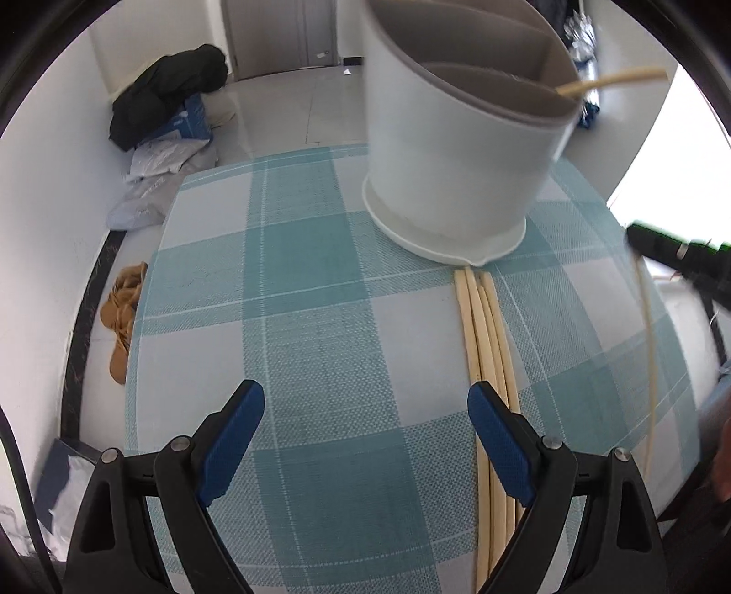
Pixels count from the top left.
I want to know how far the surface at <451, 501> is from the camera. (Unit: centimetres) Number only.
10.5
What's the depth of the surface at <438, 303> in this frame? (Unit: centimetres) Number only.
15.6
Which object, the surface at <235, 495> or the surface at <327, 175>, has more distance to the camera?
surface at <327, 175>
